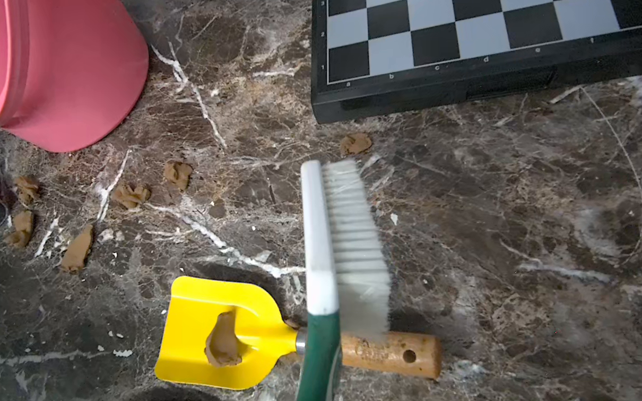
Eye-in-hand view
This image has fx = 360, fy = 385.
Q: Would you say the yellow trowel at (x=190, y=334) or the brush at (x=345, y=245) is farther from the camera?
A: the yellow trowel
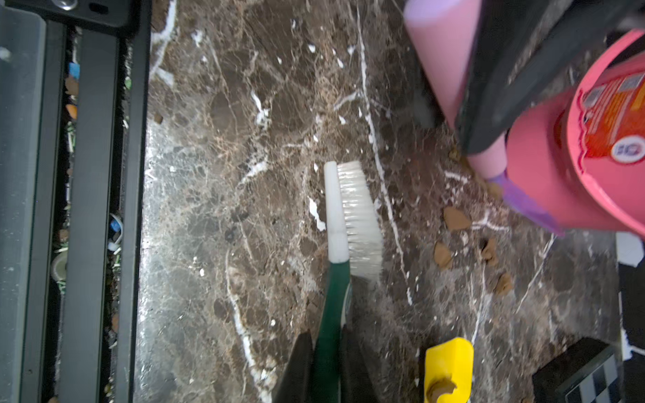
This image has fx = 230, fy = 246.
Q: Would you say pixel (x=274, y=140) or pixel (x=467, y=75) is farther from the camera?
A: pixel (x=274, y=140)
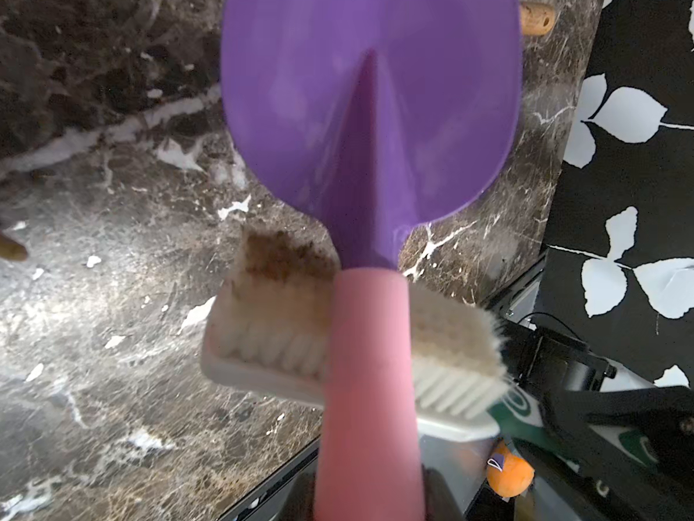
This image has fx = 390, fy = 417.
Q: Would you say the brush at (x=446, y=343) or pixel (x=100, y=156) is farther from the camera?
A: pixel (x=100, y=156)
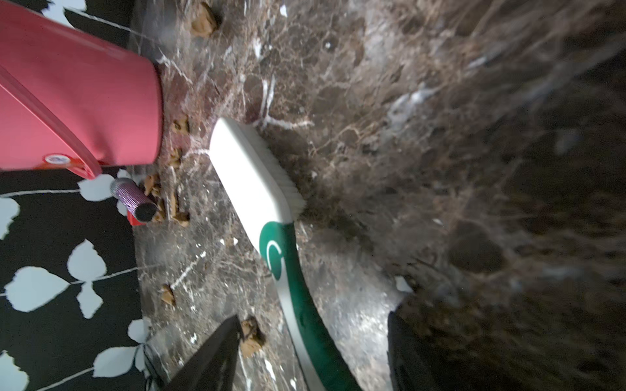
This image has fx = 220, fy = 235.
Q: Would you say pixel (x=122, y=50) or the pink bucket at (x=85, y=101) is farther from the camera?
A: pixel (x=122, y=50)
